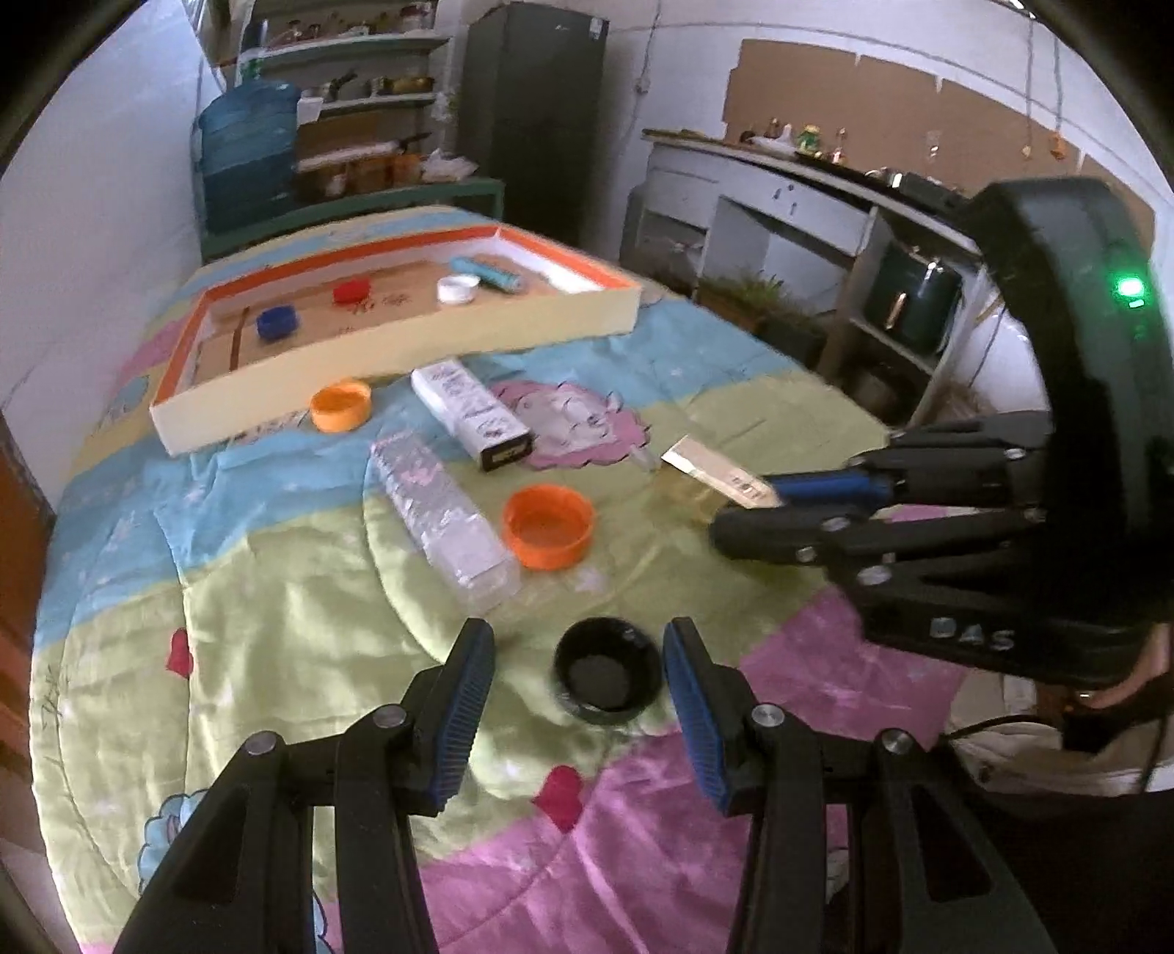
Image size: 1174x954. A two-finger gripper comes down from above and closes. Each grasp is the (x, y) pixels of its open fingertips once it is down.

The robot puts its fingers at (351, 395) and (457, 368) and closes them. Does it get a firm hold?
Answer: No

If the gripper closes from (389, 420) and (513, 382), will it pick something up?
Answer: Yes

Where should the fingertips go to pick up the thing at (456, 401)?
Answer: [[419, 429], [508, 397]]

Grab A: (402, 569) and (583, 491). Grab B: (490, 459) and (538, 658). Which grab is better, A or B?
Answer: A

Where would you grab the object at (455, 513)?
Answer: [[379, 547], [523, 480]]

